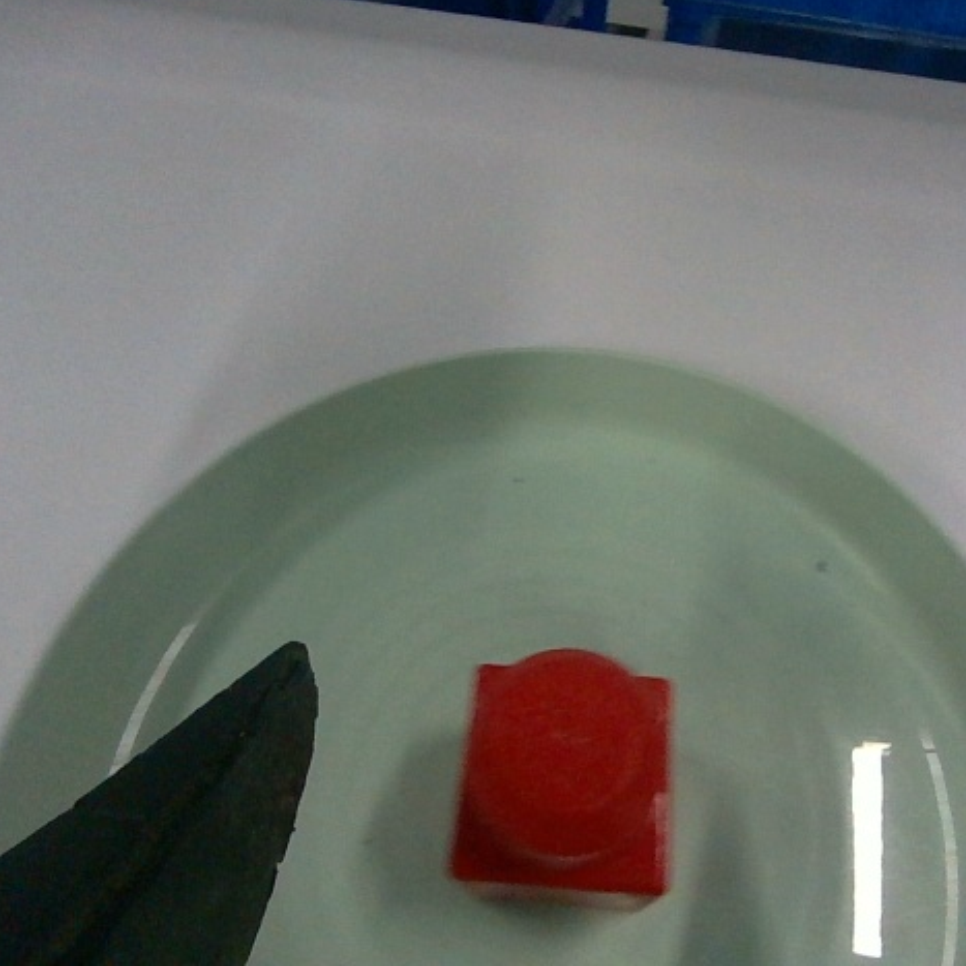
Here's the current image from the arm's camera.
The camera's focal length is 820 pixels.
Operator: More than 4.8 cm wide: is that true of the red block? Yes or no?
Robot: No.
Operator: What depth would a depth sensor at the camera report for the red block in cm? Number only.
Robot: 9.8
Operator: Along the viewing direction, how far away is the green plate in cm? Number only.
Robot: 17.0
